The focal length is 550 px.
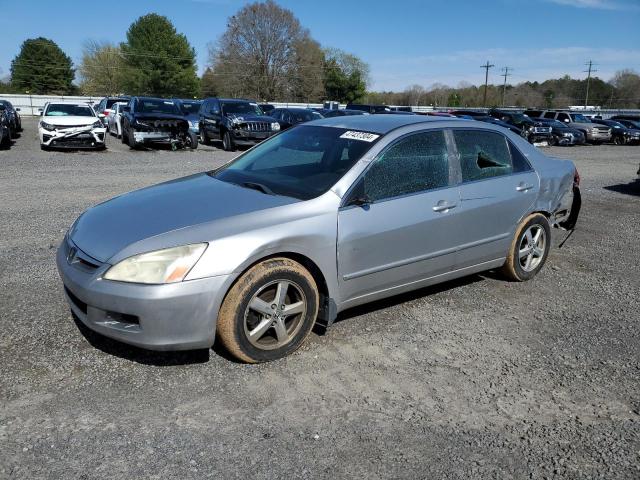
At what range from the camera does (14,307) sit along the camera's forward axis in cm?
442

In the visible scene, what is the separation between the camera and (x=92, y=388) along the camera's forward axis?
327cm

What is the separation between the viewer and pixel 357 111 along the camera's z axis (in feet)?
76.4

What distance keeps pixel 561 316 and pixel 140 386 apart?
3396mm

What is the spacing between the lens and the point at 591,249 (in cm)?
693

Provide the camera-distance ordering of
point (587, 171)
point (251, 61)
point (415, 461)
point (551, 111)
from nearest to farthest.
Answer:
point (415, 461), point (587, 171), point (551, 111), point (251, 61)

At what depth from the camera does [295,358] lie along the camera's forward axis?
147 inches

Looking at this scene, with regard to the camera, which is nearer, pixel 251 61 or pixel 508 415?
pixel 508 415

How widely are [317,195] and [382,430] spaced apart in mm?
1655

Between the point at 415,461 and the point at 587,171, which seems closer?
the point at 415,461

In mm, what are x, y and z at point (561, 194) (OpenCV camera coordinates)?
(2480, -467, 5668)

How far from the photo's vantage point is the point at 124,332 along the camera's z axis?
328cm

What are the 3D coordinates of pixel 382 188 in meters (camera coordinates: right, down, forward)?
(0.47, -0.39, 4.14)

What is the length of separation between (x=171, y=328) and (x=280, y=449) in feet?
3.22

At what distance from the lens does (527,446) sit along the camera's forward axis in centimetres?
286

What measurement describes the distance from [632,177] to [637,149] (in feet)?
48.0

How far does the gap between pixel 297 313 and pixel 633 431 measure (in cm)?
206

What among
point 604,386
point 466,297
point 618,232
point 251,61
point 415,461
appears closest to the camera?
point 415,461

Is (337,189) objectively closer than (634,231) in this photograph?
Yes

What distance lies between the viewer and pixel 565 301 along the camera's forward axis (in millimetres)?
5016

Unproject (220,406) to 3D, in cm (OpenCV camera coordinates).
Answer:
(-56, 94, 313)

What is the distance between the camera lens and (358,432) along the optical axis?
293 cm

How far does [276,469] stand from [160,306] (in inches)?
45.3
